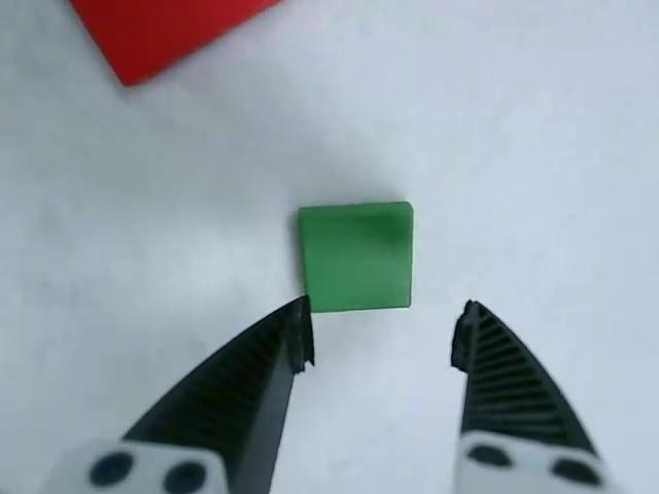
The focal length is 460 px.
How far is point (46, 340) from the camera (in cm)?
16.4
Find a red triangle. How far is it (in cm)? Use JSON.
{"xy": [165, 30], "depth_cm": 12.3}
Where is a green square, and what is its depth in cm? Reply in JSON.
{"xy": [354, 257], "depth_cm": 14.9}
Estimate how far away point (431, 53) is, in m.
0.135
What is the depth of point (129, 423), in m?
0.179
